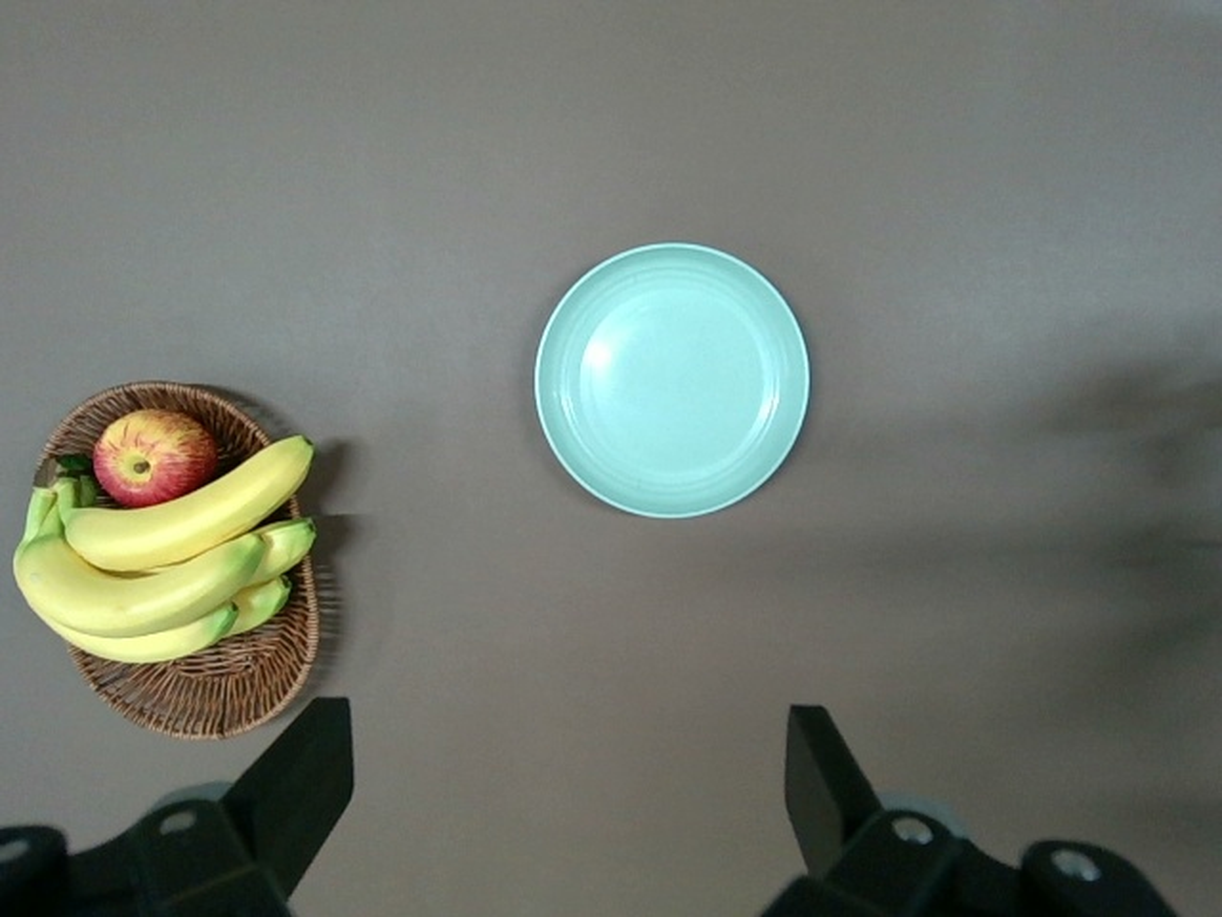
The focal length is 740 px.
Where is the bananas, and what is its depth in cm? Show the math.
Position in the image: (163, 554)
Opposite edges: (19, 586), (316, 533)
Span in pixels = √((316 - 19)² + (586 - 533)²) = 302 px
True span ≈ 19.8 cm
Depth = focal length × true span / span in pixels = 740 × 19.8 / 302 = 48.5 cm
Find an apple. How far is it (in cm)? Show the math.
Position in the image: (155, 457)
Opposite edges: (135, 410), (173, 500)
Span in pixels = √((173 - 135)² + (500 - 410)²) = 98 px
True span ≈ 6.7 cm
Depth = focal length × true span / span in pixels = 740 × 6.7 / 98 = 50.6 cm
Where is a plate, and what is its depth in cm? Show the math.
Position in the image: (669, 379)
Opposite edges: (535, 381), (810, 381)
Span in pixels = 810 - 535 = 275 px
True span ≈ 20.0 cm
Depth = focal length × true span / span in pixels = 740 × 20.0 / 275 = 53.8 cm
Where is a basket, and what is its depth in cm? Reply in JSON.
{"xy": [220, 677], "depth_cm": 59.4}
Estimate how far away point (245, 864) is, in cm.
8.9
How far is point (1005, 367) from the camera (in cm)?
55.3
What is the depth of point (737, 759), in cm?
59.8
